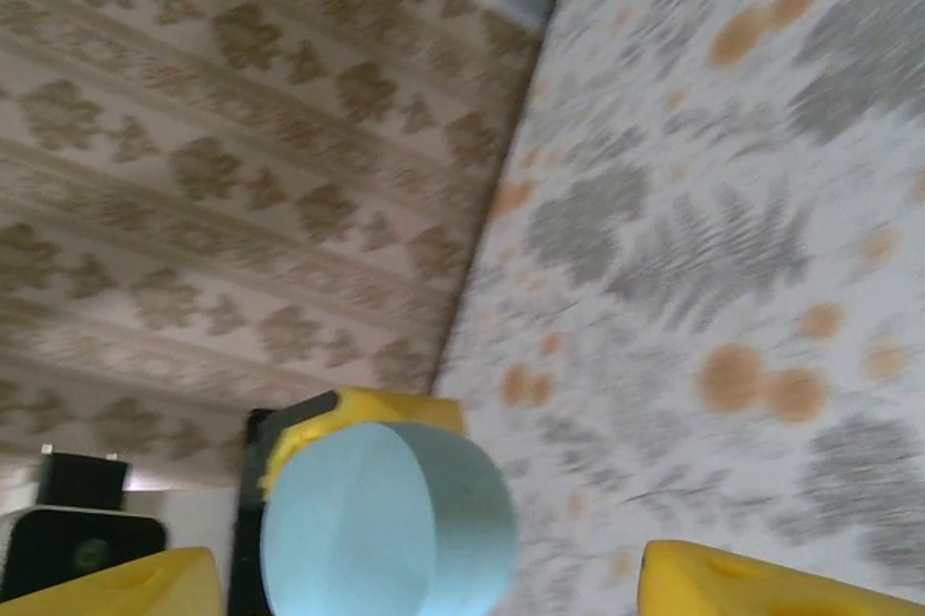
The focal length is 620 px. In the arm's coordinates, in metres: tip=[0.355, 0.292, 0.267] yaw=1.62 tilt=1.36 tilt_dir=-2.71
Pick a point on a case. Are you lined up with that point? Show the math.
Case: pixel (388, 537)
Spot straight below the gripper: (439, 575)
Error right in the image ≈ -0.009 m
Error up in the image ≈ 0.007 m
Image right, in the arm's axes = (cos(yaw), sin(yaw)) = (cos(1.62), sin(1.62)) = (-0.049, 0.999)
Image up, in the arm's axes = (-sin(yaw), cos(yaw)) = (-0.999, -0.049)
Move = error right × image right + error up × image up = -0.009 × (-0.049, 0.999) + 0.007 × (-0.999, -0.049) = (-0.007, -0.009) m
Target = tip + move = (0.355, 0.292) + (-0.007, -0.009) = (0.348, 0.283) m
Distance to move = √((-0.007)² + (-0.009)²) = 0.011 m
Lined up (within 0.02 m)? 0.011 < 0.02, so yes
